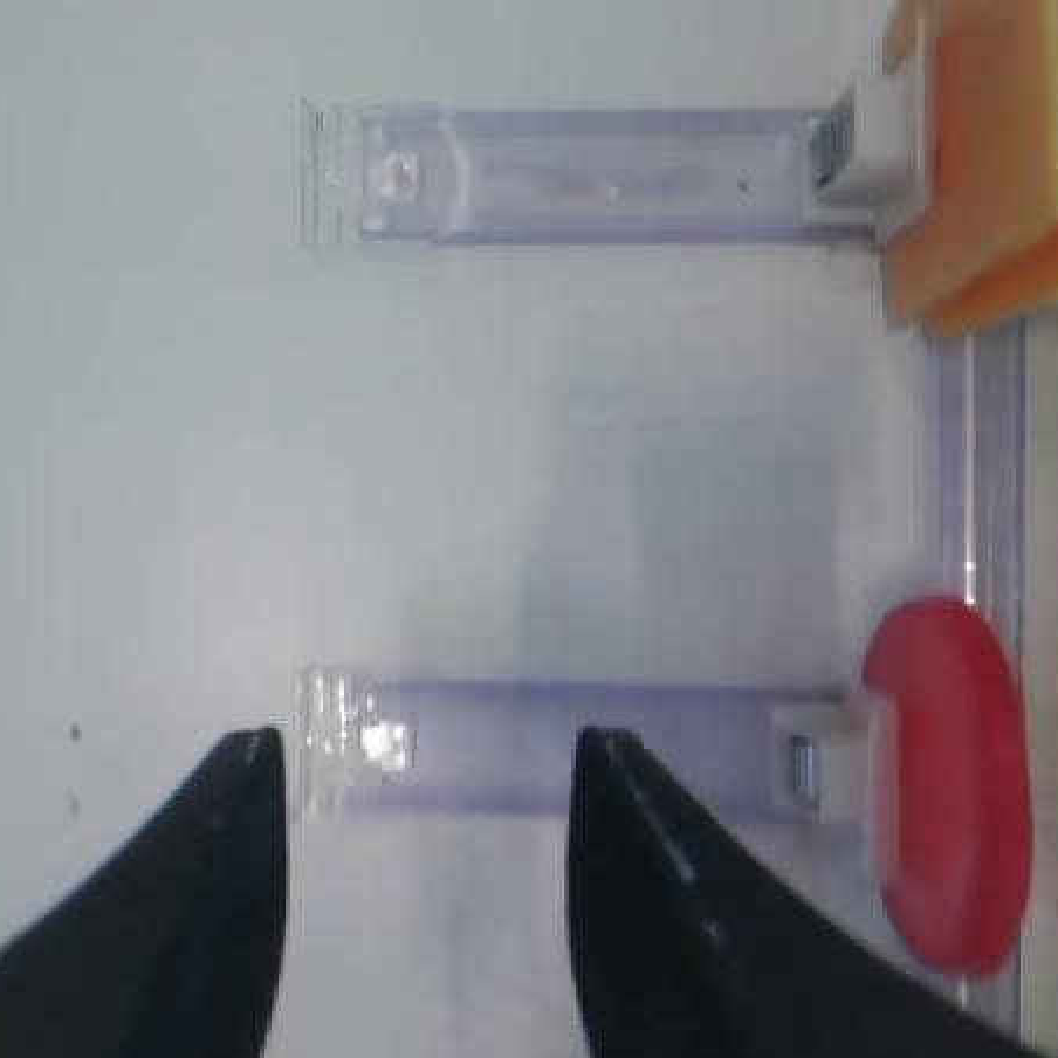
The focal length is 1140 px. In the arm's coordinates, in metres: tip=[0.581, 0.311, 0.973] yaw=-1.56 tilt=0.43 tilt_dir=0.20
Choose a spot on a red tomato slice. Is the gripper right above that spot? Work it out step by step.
Red tomato slice: at (946, 785)
Where the gripper would land: (480, 643)
Gap right in the picture ≈ 0.100 m
Gap up in the picture ≈ -0.025 m
Picture right, in the arm's axes = (cos(yaw), sin(yaw)) = (cos(-1.56), sin(-1.56)) = (0.011, -1.000)
Picture up, in the arm's axes = (-sin(yaw), cos(yaw)) = (1.000, 0.011)
Move = gap right × picture right + gap up × picture up = 0.100 × (0.011, -1.000) + (-0.025) × (1.000, 0.011) = (-0.024, -0.100) m
Goal = tip + move = (0.581, 0.311) + (-0.024, -0.100) = (0.557, 0.211) m
Length of the move = √((-0.024)² + (-0.100)²) = 0.103 m
Lined up (within 0.02 m)? 0.103 ≥ 0.02, so no
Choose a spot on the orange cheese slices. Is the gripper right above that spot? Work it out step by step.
Orange cheese slices: at (993, 153)
Where the gripper would land: (480, 643)
Gap right in the picture ≈ 0.108 m
Gap up in the picture ≈ 0.106 m
Picture right, in the arm's axes = (cos(yaw), sin(yaw)) = (cos(-1.56), sin(-1.56)) = (0.011, -1.000)
Picture up, in the arm's axes = (-sin(yaw), cos(yaw)) = (1.000, 0.011)
Move = gap right × picture right + gap up × picture up = 0.108 × (0.011, -1.000) + 0.106 × (1.000, 0.011) = (0.107, -0.107) m
Goal = tip + move = (0.581, 0.311) + (0.107, -0.107) = (0.688, 0.204) m
Length of the move = √(0.107² + (-0.107)²) = 0.151 m
Lined up (within 0.02 m)? 0.151 ≥ 0.02, so no
